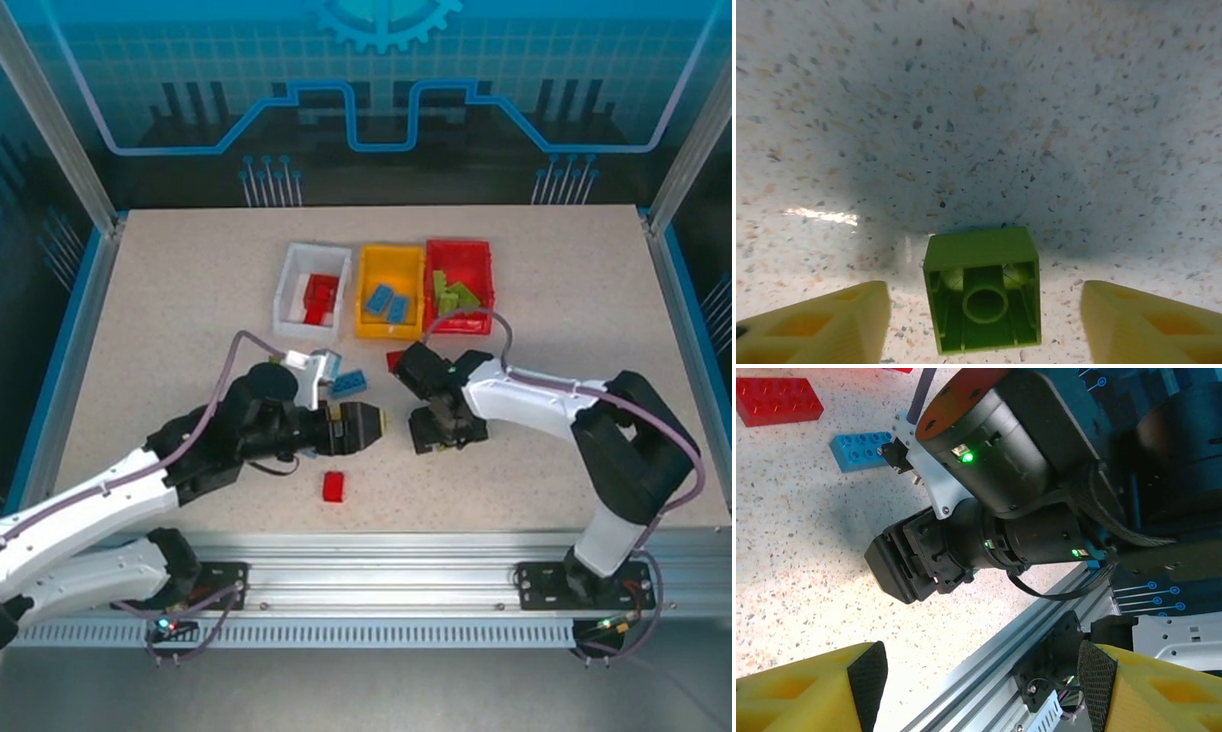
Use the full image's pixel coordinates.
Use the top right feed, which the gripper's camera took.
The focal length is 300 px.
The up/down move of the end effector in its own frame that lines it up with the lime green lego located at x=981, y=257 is 16mm up.
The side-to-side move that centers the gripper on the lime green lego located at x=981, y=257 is 1mm to the left.
